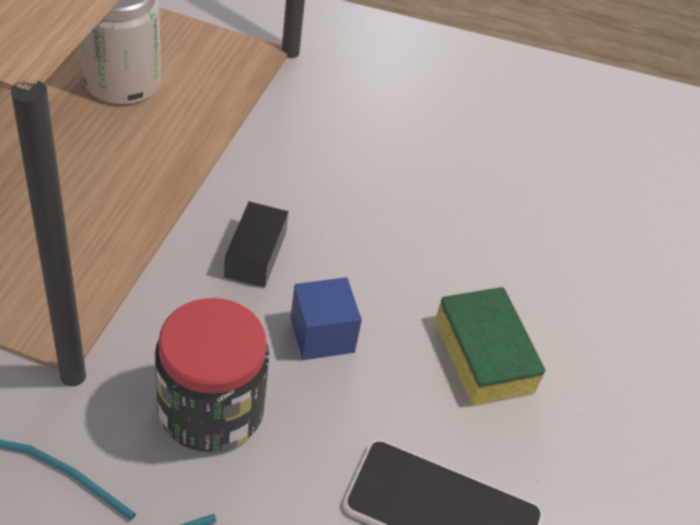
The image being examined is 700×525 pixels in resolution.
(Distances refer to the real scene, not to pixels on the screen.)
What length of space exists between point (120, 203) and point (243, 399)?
0.285m

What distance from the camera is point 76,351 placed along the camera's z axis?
775 mm

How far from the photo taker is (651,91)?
45.14 inches

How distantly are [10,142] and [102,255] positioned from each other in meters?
0.172

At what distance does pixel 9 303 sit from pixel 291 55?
432 millimetres

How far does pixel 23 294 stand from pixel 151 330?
0.373ft

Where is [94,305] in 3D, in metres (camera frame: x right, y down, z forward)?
(-0.217, 0.037, 0.854)

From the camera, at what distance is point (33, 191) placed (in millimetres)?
640

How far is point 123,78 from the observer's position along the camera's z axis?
3.250 ft

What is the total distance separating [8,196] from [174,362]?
1.014 feet

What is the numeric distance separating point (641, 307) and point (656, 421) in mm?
122

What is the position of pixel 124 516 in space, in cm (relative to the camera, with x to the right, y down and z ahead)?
(-16.6, 18.7, 73.9)

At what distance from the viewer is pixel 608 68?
1.165 meters

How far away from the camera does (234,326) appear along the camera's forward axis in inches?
29.33

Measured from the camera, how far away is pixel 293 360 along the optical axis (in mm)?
849

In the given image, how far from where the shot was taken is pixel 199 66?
107.6 cm

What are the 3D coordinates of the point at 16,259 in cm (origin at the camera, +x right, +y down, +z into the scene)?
(-29.1, -0.2, 87.7)

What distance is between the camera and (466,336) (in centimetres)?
84.5
